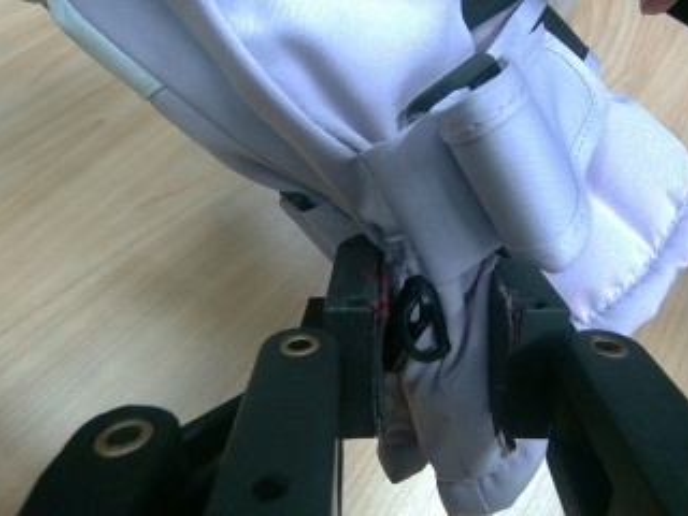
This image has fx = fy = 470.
Tell me how far it is between the grey cuff strap at 512,170 and the table at 89,248. (in m) Number only. Answer: 0.227
Tell me the distance from the viewpoint to the table at 89,248. (in m) Number only. Answer: 0.238
How far is the spot at 605,345 from me, looking through this camera in m? Number only. Answer: 0.070
What distance separates the grey cuff strap at 512,170 from the camera in m? Number only. Answer: 0.068
Looking at this photo, is the spot at 609,274 or the spot at 525,183 farther from where the picture was taken? Answer: spot at 609,274
Say which is nearer to the lens: the spot at 213,190 or the spot at 18,353. Answer: spot at 18,353
Measure how far the spot at 605,345 and the spot at 609,274 are from each other. (in m) Number only. Answer: 0.032
